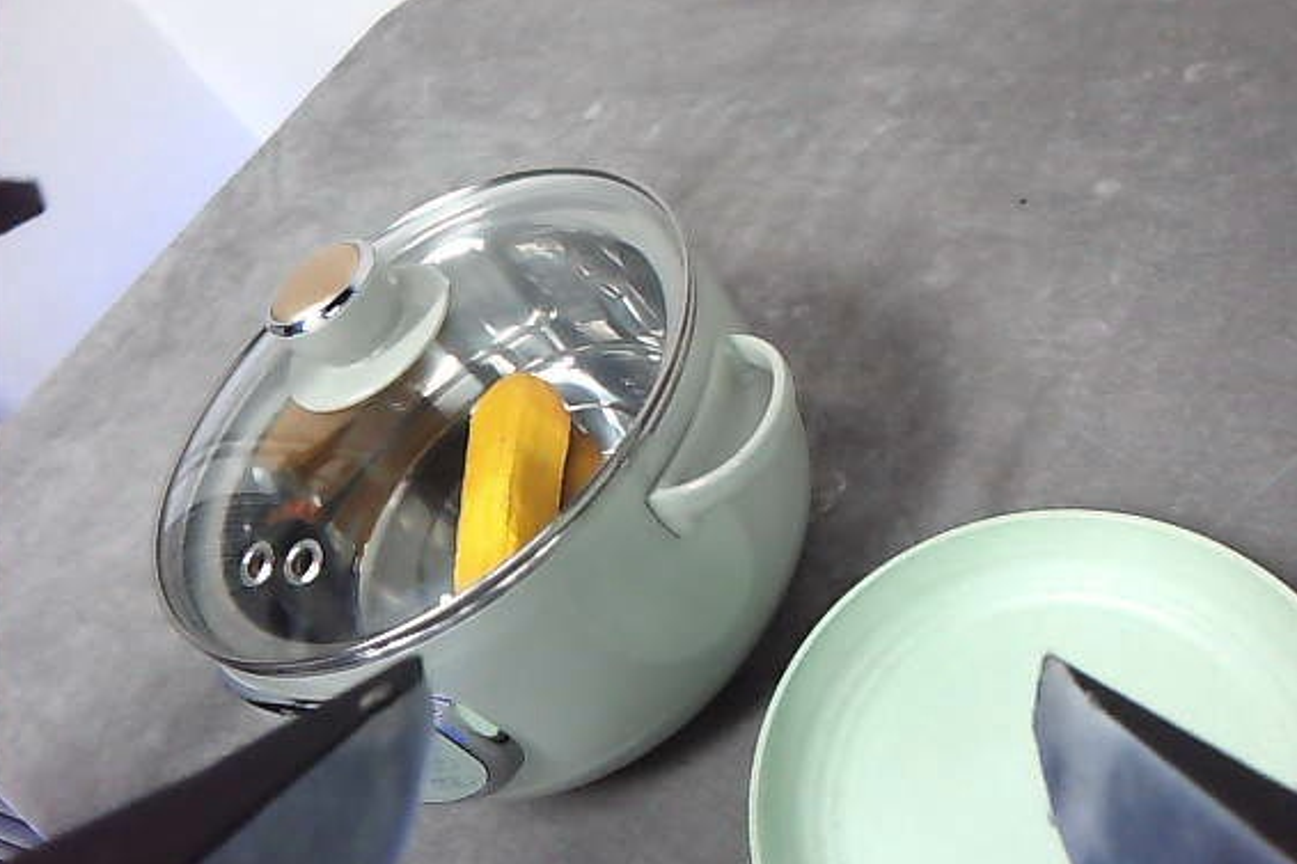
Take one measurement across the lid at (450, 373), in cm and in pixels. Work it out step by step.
Physical span ≈ 23.8 cm
Opposite edges: (226, 661), (606, 175)
Apparent span = √((606 - 226)² + (661 - 175)²) = 617 px
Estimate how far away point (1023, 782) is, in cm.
35.4
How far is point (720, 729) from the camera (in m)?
0.42
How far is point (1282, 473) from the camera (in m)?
0.38
